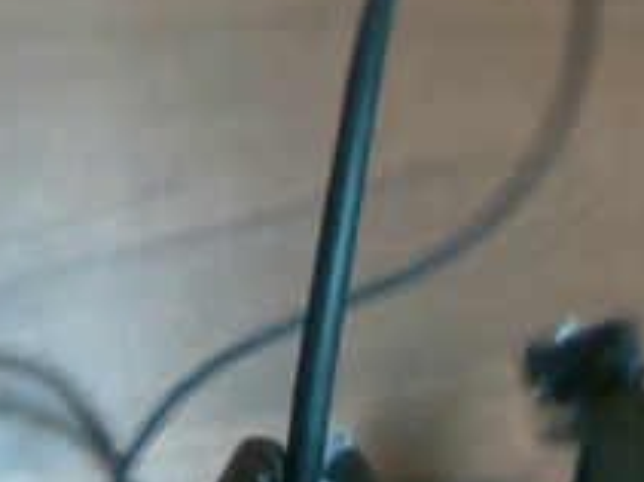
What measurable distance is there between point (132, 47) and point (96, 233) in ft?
0.342

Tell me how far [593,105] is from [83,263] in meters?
0.346

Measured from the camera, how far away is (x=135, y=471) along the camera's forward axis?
1.490 ft

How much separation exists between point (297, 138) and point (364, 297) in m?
0.093

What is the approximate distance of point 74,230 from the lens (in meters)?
0.473

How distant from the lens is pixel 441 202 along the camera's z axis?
0.565 meters

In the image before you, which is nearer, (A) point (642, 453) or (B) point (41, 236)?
(A) point (642, 453)

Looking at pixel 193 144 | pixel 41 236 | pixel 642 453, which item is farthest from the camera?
pixel 193 144

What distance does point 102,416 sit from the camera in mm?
454

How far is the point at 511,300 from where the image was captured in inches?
22.23

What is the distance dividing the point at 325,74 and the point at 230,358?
172mm

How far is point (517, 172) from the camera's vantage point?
0.594 metres

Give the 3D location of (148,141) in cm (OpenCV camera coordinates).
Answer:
(-8.8, -5.1, 50.2)

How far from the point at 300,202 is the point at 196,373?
0.108 m

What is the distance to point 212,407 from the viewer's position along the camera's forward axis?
47.7 centimetres

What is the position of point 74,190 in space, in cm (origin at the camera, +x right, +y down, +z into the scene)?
(-11.9, -2.5, 47.8)

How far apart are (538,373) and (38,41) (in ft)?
0.958

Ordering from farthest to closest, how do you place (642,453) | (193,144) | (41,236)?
(193,144), (41,236), (642,453)

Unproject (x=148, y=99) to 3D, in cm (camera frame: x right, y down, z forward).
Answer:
(-9.0, -7.4, 50.9)

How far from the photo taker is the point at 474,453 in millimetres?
528

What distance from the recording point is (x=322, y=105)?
0.551m
